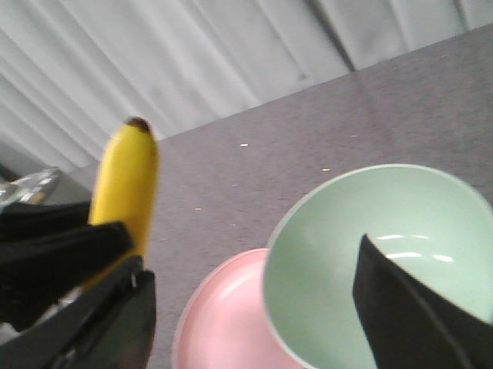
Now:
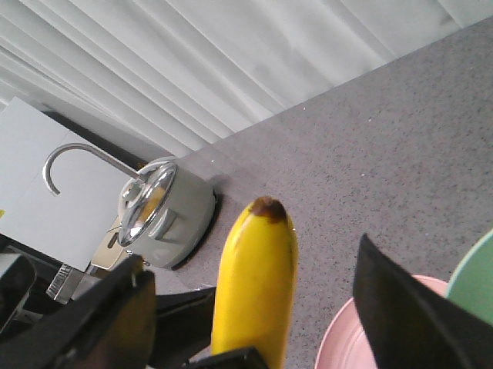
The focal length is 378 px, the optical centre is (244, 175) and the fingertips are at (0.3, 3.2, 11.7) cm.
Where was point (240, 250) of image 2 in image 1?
[117, 147]
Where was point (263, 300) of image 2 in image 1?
[131, 187]
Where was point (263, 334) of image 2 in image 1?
[130, 215]
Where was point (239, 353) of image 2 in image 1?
[112, 225]
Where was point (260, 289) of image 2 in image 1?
[129, 178]
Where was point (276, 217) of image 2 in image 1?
[144, 128]
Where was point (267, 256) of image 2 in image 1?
[135, 154]
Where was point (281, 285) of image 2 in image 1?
[144, 178]
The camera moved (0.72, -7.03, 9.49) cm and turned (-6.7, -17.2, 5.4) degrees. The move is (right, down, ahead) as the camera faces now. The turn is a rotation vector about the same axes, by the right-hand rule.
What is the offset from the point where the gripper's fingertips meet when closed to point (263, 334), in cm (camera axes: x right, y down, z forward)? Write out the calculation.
Same point in image 1: (130, 215)
Lens distortion: small
Without the rotation = (130, 215) rotated by (6.7, 17.2, -5.4) degrees = (249, 174)
Disparity in y = 174 − 334 = -160 px
Pixels from centre = 174 − 175 = -1 px
Depth = (focal length × move down − pixels from centre × move ahead) / disparity = (378 × (-7.03) − (-1) × 9.49) / (-160) = (-2657.34 − (-9.49)) / (-160) = -2647.85 / (-160) = 16.5 cm
Right of the camera = (x − centre x) × depth / focal length = (263 − 244) × 16.5 / 378 = 0.8 cm
Down from the camera = (y − centre y) × depth / focal length = (334 − 175) × 16.5 / 378 = 6.9 cm
Offset = (right, down, depth) − fingertips = (0.8, 6.9, 16.5) − (0.3, 3.2, 11.7) = (0.5, 3.7, 4.8) cm
Between the fingers? no
